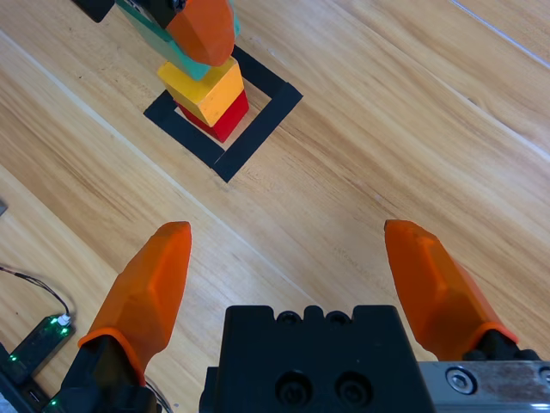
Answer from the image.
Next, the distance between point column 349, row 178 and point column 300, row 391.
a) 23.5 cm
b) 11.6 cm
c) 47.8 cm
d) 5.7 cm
a
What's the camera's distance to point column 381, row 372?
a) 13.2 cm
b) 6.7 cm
b
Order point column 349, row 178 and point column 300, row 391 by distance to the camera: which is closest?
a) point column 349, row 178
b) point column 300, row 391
b
